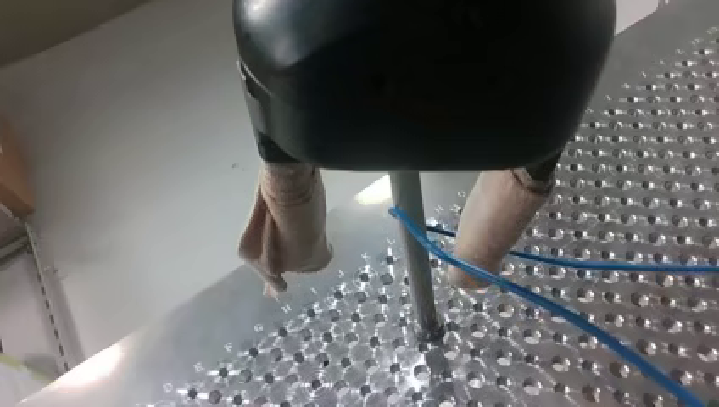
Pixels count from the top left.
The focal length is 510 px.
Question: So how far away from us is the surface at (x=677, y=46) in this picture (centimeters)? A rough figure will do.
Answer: 41

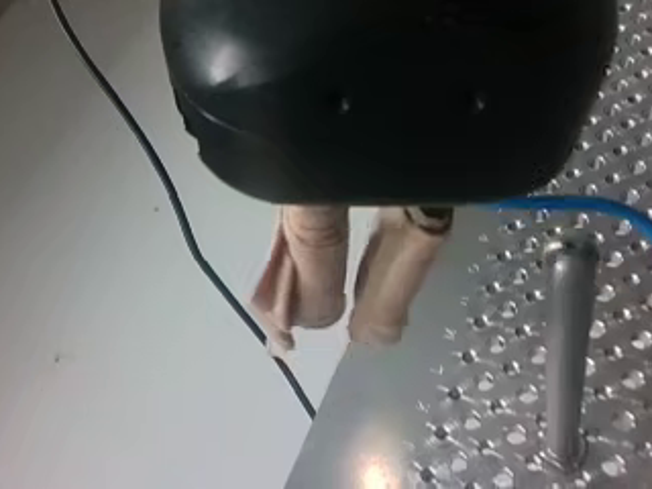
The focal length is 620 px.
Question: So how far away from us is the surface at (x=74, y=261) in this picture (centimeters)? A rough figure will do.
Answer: 142

